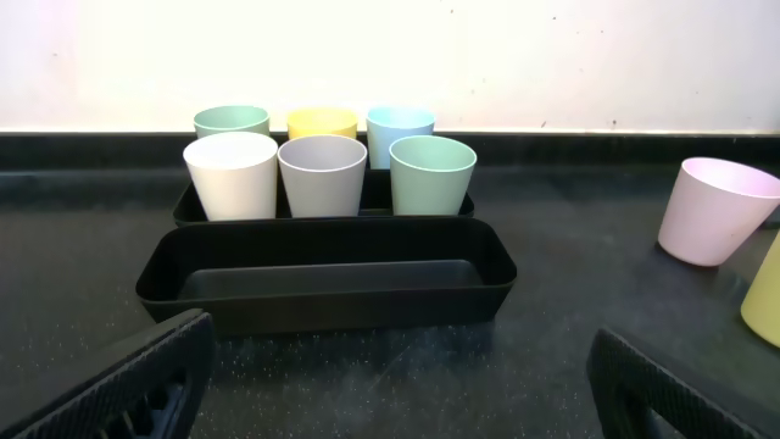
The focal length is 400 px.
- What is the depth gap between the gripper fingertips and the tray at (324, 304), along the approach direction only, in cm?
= 13.4
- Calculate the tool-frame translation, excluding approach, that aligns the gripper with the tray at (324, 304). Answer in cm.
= left by 4.6; down by 9.1
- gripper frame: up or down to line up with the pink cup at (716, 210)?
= down
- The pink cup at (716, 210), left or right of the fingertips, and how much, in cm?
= right by 27.0
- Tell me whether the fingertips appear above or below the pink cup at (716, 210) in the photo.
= below
